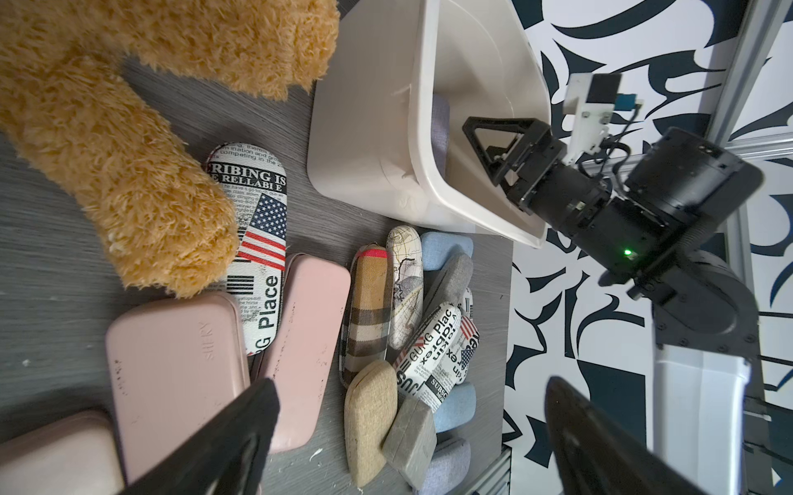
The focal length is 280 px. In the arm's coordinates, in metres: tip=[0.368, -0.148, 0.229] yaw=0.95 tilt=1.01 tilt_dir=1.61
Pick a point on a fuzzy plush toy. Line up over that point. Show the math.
Fuzzy plush toy: pixel (78, 124)
Going straight down, the gripper lands at: (228, 327)
Error right in the picture ≈ -0.074 m
Error up in the picture ≈ 0.105 m
Picture right, in the arm's axes = (cos(yaw), sin(yaw)) = (cos(0.95), sin(0.95)) = (0.582, 0.813)
Picture up, in the arm's axes = (-sin(yaw), cos(yaw)) = (-0.813, 0.582)
Move = error right × picture right + error up × picture up = -0.074 × (0.582, 0.813) + 0.105 × (-0.813, 0.582) = (-0.128, 0.001) m
Target = tip + move = (0.368, -0.148) + (-0.128, 0.001) = (0.240, -0.147) m
Length of the move = √((-0.128)² + 0.001²) = 0.128 m
Lined up before moving (within 0.02 m)? 0.128 ≥ 0.02, so no
